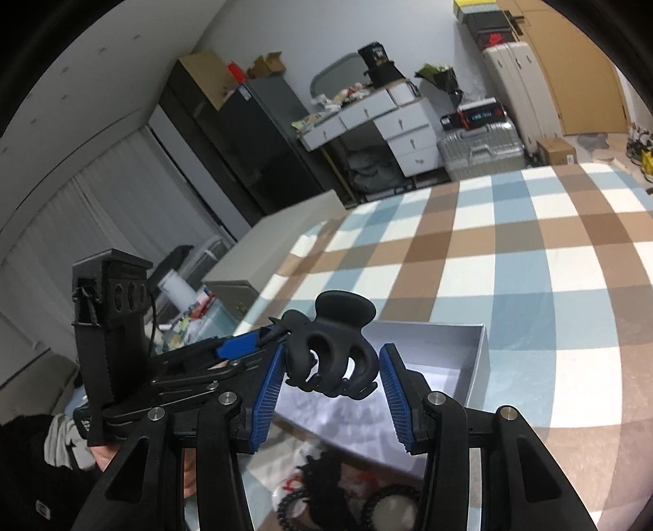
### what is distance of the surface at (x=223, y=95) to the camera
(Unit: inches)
around 69 in

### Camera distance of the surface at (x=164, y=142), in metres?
around 2.34 m

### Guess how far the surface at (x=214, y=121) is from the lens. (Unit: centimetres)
around 190 cm

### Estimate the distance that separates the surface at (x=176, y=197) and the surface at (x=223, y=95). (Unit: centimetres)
around 160 cm

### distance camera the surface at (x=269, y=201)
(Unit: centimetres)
around 243 cm

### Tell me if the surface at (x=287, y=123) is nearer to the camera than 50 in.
no

